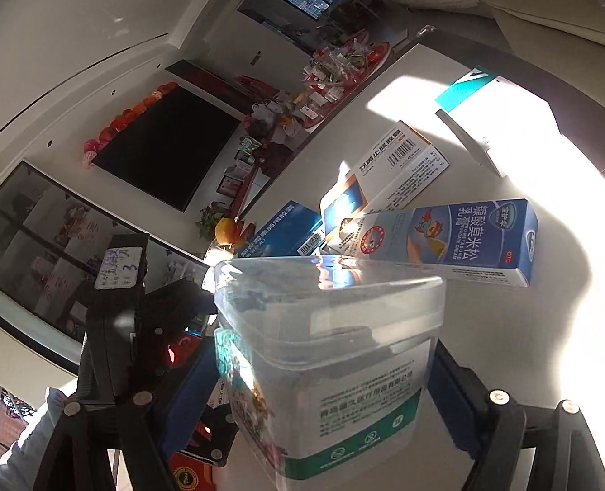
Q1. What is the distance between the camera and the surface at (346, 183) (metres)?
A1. About 0.279m.

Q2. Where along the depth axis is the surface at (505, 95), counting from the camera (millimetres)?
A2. About 137mm.

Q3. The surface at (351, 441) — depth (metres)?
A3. About 0.071m.

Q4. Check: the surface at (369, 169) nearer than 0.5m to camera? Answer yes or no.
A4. Yes.

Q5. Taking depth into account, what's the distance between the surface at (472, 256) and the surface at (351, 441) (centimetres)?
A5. About 10.8cm.

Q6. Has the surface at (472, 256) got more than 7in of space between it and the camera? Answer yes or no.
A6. No.

